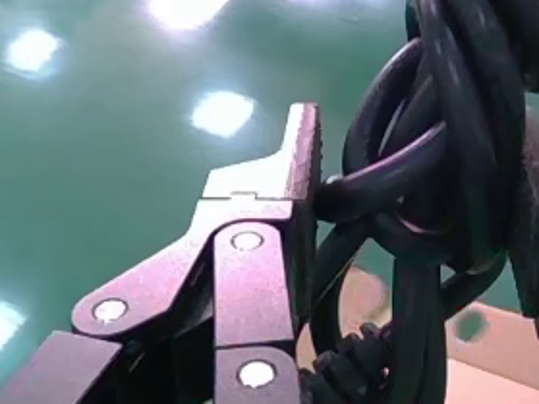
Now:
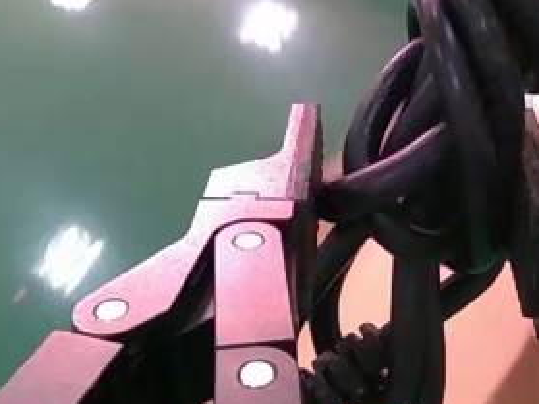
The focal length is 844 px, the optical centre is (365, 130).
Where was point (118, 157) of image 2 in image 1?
[54, 242]
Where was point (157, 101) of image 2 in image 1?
[103, 189]
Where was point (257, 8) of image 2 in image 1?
[217, 101]
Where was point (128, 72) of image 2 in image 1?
[77, 155]
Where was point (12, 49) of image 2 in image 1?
out of view
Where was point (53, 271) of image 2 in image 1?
out of view
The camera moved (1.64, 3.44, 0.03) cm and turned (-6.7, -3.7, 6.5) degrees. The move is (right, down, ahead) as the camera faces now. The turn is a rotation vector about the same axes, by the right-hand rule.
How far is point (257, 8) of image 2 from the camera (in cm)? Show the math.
Match in image 1: (217, 101)
Lens distortion: small
Corrected for the turn = (217, 101) rotated by (6.7, 3.7, -6.5) degrees = (263, 16)
Shift in y = 16 − 8 = 8 px, too small to triangulate
Estimated depth ≈ 203.5 cm
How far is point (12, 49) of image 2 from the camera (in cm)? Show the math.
Match in image 1: out of view, so can't triangulate
Estimated depth ≈ 214.8 cm
